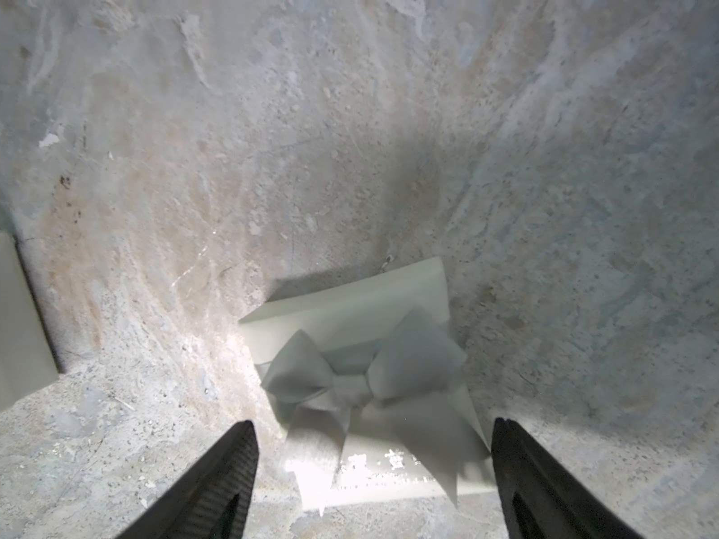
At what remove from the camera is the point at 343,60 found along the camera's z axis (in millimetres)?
104

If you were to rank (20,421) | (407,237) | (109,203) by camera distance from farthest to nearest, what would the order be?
(20,421) > (109,203) > (407,237)

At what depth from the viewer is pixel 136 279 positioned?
0.138 m

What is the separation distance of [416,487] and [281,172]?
11.3 centimetres

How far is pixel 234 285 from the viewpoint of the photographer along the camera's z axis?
0.128 m

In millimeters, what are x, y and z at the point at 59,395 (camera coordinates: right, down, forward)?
(-154, 60, 160)

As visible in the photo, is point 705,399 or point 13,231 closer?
point 705,399

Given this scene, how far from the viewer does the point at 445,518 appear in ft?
0.417

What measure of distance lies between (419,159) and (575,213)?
0.177 ft

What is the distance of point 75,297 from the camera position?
0.147 m

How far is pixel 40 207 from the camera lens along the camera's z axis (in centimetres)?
14.2

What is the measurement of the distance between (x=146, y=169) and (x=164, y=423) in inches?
4.33

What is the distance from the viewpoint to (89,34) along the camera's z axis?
0.122 metres

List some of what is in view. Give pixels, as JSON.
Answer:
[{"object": "lid", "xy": [350, 316]}]

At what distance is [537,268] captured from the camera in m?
0.103

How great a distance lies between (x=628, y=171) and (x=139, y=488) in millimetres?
248

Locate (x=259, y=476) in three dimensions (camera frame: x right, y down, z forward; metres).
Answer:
(-0.046, 0.089, 0.143)
